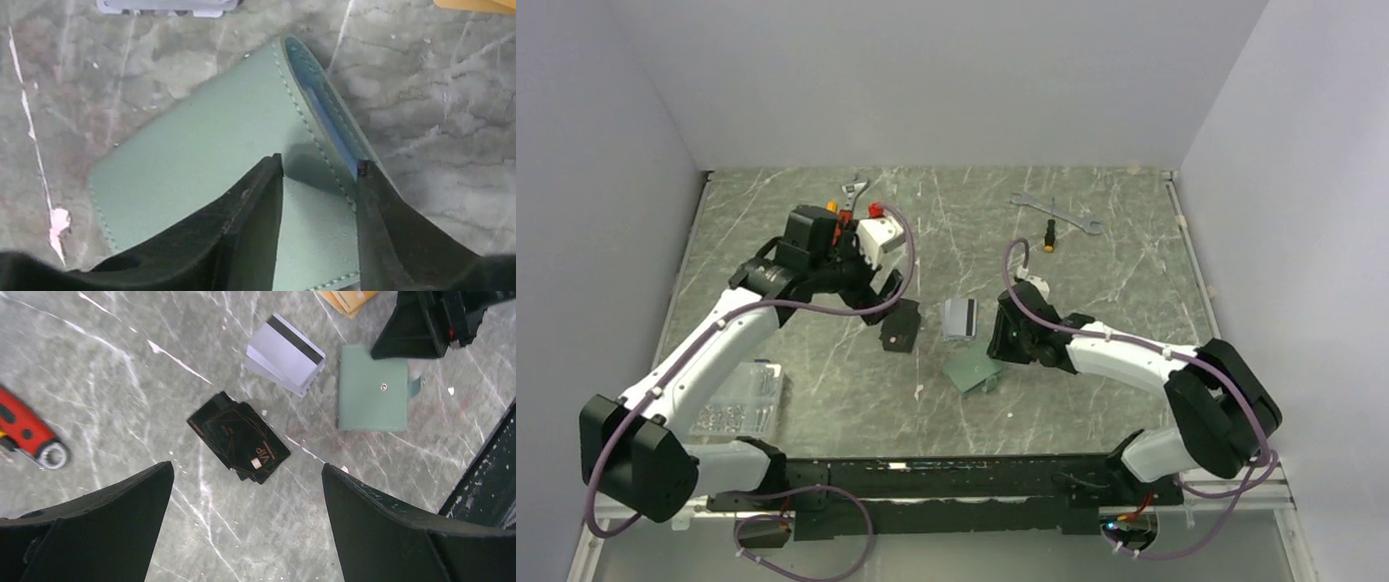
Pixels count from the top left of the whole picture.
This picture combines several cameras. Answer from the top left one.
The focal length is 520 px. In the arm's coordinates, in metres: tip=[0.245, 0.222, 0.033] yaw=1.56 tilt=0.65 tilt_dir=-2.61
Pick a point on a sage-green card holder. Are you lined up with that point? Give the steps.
Sage-green card holder: pixel (192, 159)
Spot straight below the gripper: (317, 166)
Offset right in the picture ~ -0.048 m
Offset up in the picture ~ -0.008 m
Picture right, in the arm's axes = (cos(yaw), sin(yaw)) = (cos(1.56), sin(1.56)) = (0.011, 1.000)
Picture up, in the arm's axes = (-sin(yaw), cos(yaw)) = (-1.000, 0.011)
Move = offset right * picture right + offset up * picture up = -0.048 * (0.011, 1.000) + (-0.008) * (-1.000, 0.011) = (0.007, -0.048) m
Goal = tip + move = (0.245, 0.222) + (0.007, -0.048) = (0.252, 0.174) m
Distance to move = sqrt(0.007**2 + (-0.048)**2) = 0.049 m
Lined up (within 0.02 m)? 0.049 >= 0.02, so no
